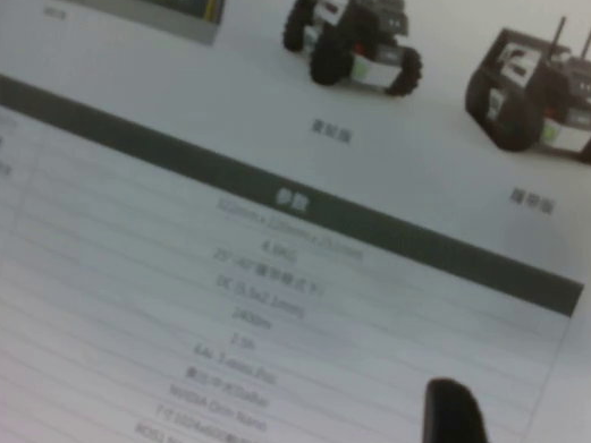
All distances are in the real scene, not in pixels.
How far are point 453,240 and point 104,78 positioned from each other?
10.2 cm

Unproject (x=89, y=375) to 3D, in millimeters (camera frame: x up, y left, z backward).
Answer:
(-41, 54, -182)

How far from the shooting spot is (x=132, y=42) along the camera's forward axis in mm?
187

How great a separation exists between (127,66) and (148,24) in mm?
13

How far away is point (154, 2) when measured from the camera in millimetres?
187

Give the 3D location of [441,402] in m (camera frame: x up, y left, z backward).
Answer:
(-0.027, -0.022, -0.102)

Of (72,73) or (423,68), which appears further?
(72,73)

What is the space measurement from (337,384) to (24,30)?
138mm

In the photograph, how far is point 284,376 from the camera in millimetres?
168

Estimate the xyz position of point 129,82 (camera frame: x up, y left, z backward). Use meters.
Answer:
(0.037, 0.044, -0.186)

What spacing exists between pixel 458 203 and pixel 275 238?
4.5cm

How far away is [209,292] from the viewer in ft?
0.572

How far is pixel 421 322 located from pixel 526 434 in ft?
0.118

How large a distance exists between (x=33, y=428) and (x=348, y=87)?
0.123 m

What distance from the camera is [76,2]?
198 millimetres

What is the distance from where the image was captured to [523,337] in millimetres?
161

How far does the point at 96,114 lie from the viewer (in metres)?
0.190

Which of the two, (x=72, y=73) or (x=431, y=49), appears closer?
(x=431, y=49)

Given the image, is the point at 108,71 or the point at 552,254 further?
the point at 108,71

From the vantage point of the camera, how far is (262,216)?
17.1 cm

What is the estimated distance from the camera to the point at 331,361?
0.545ft
